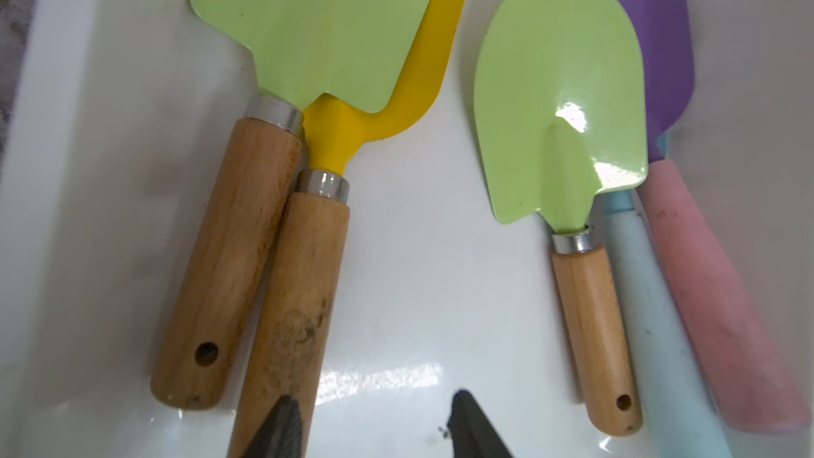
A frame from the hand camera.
The wooden handle at <262, 153> sits, compared with the pink handle at <759, 400>, to the left in the photo.
Horizontal side of the shovel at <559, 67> where the fingertips appear: left
Toward the shovel, the pink handle at <759, 400> must move in the image in this vertical direction: up.
The vertical direction in the picture that takes the wooden handle at <262, 153> to the pink handle at <759, 400> is down.
